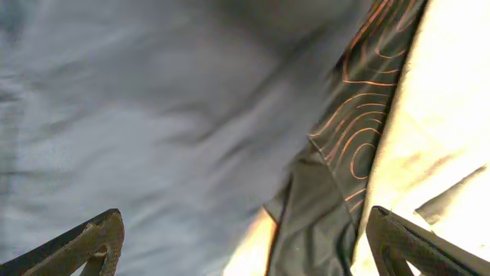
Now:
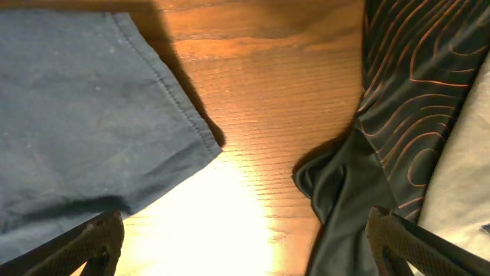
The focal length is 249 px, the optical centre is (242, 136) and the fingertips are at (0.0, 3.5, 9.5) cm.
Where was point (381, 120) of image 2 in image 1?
[323, 121]
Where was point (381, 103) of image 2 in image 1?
[322, 105]
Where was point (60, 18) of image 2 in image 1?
out of view
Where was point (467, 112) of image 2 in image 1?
[395, 108]
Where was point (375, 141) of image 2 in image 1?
[318, 140]
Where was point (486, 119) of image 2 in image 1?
[410, 113]
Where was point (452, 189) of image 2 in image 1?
[389, 179]
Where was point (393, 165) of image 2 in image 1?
[336, 161]
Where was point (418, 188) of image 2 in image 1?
[361, 181]
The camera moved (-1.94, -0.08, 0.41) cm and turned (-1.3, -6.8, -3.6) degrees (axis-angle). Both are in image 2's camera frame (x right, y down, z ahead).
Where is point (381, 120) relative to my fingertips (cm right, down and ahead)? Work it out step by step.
In image 1: (323, 121)
Lens distortion: small
Without the rotation = (323, 121) rotated by (1.3, 6.8, 3.6) degrees = (358, 121)
Parallax in x = 358 − 381 = -23 px
Pixels from centre = 358 − 242 = 116 px
Depth = (focal length × move right − pixels from centre × move ahead) / parallax = (249 × (-1.94) − 116 × 0.41) / (-23) = (-483.06 − 47.56) / (-23) = -530.62 / (-23) = 23.1 cm
Right of the camera = (x − centre x) × depth / focal length = (381 − 242) × 23.1 / 249 = 12.9 cm
Down from the camera = (y − centre y) × depth / focal length = (120 − 136) × 23.1 / 249 = -1.5 cm
From the fingertips = (right, down, depth) − fingertips = (12.9, -1.5, 23.1) − (0.0, 3.5, 9.5) = (12.9, -5.0, 13.6) cm
Is that point where the fingertips would close? no
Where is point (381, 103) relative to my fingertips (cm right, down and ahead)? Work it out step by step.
In image 1: (322, 105)
Lens distortion: small
Without the rotation = (322, 105) rotated by (1.3, 6.8, 3.6) degrees = (358, 104)
Parallax in x = 358 − 381 = -23 px
Pixels from centre = 358 − 242 = 116 px
Depth = (focal length × move right − pixels from centre × move ahead) / parallax = (249 × (-1.94) − 116 × 0.41) / (-23) = (-483.06 − 47.56) / (-23) = -530.62 / (-23) = 23.1 cm
Right of the camera = (x − centre x) × depth / focal length = (381 − 242) × 23.1 / 249 = 12.9 cm
Down from the camera = (y − centre y) × depth / focal length = (103 − 136) × 23.1 / 249 = -3.1 cm
From the fingertips = (right, down, depth) − fingertips = (12.9, -3.1, 23.1) − (0.0, 3.5, 9.5) = (12.9, -6.6, 13.6) cm
Is that point where the fingertips would close? no
